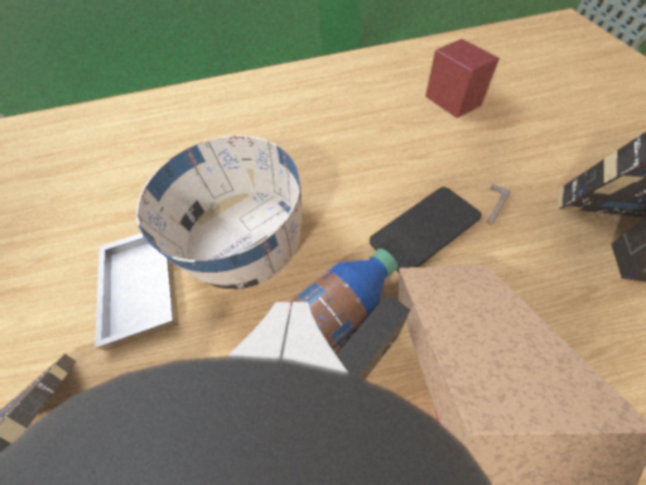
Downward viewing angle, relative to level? 57°
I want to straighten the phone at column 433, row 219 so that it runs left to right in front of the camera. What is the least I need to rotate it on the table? 37°
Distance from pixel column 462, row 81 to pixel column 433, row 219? 0.232 m
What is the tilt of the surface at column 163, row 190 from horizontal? 85°
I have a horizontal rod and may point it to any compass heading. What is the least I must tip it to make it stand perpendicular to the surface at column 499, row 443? 37°
